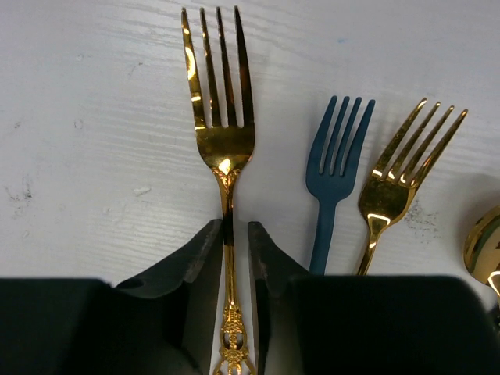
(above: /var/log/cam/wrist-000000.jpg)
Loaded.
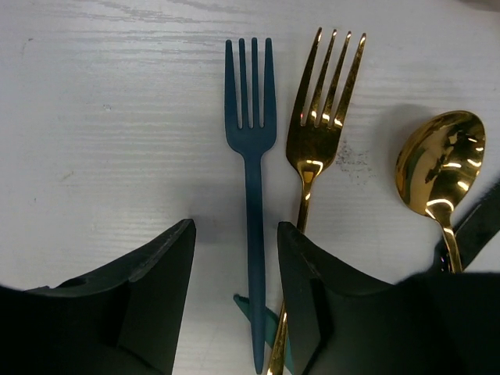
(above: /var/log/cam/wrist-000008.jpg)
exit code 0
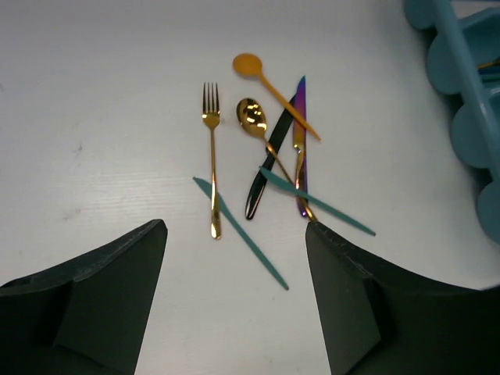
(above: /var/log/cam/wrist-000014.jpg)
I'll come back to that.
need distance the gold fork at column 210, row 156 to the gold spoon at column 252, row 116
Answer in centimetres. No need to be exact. 8 centimeters.
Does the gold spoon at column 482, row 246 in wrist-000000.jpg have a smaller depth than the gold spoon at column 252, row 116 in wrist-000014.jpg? Yes.
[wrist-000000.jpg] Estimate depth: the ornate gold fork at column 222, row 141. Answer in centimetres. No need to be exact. 14 centimeters.
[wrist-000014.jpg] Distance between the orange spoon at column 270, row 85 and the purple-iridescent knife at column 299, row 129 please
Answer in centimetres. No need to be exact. 8 centimeters.
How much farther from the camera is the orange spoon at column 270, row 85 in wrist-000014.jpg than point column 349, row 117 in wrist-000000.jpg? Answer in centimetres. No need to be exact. 32 centimeters.
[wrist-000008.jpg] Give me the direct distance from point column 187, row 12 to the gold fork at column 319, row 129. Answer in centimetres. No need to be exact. 7 centimeters.
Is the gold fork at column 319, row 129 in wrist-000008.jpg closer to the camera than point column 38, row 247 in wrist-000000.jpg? Yes.
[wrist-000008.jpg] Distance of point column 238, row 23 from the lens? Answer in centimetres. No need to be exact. 12 centimeters.
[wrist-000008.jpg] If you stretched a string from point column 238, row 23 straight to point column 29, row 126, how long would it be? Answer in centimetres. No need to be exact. 10 centimeters.
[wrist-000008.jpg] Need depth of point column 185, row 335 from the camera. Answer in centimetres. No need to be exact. 17 centimeters.
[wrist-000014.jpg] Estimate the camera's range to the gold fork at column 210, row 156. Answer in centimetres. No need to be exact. 41 centimeters.
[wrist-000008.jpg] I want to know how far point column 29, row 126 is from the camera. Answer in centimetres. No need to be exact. 13 centimeters.
